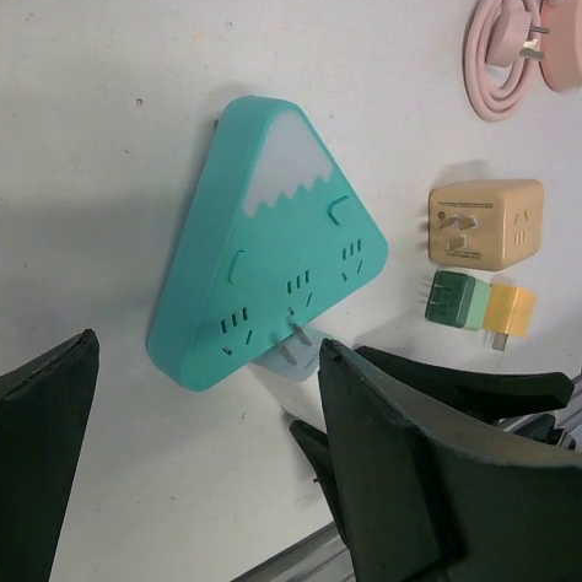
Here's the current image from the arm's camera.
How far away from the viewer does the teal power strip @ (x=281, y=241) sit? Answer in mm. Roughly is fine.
224
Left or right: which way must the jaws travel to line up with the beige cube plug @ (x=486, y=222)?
right
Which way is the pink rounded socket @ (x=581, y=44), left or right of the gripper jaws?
right
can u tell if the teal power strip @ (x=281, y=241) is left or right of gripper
right
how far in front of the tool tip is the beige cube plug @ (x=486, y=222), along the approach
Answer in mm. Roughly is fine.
161
